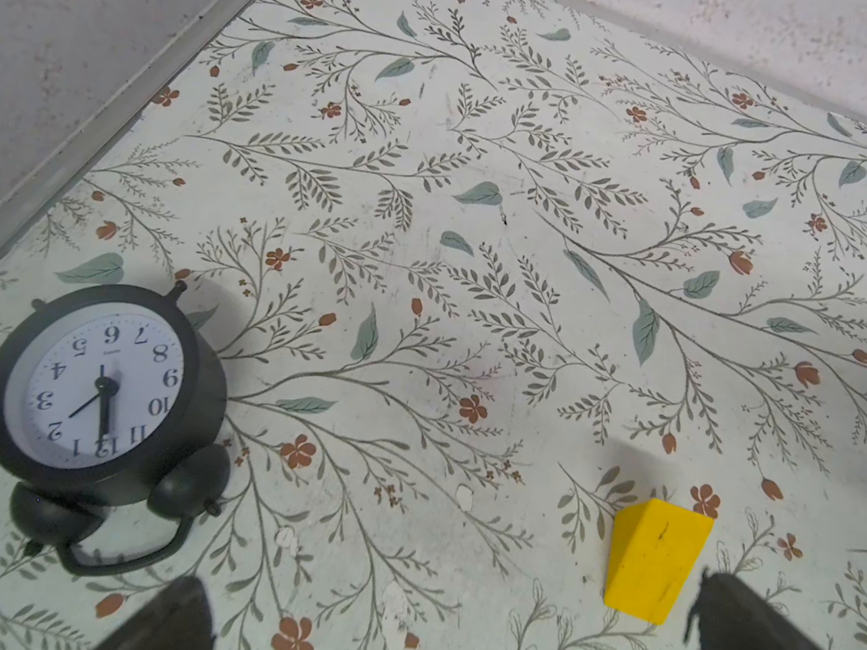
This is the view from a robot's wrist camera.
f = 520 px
(1) If the yellow block at pixel (652,561) and the black alarm clock were packed into a tray keeping their left-to-right order from the photo, which end would the yellow block at pixel (652,561) go in, right or left?
Solution: right
(2) Does hugging the left side of the frame give less or more clearance from the black alarm clock than hugging the right side?
Solution: less
(3) Taking the yellow block at pixel (652,561) as zero, is the gripper's sideways error toward the camera's right or left?
Solution: left
